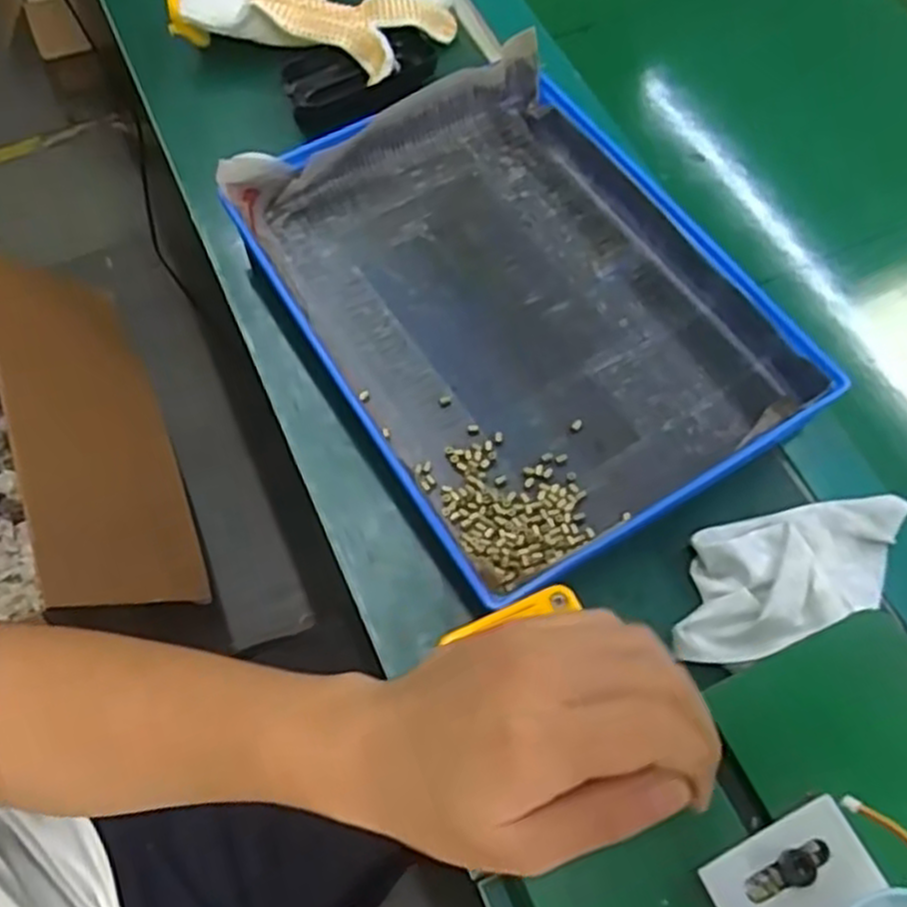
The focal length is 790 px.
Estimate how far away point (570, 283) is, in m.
0.452
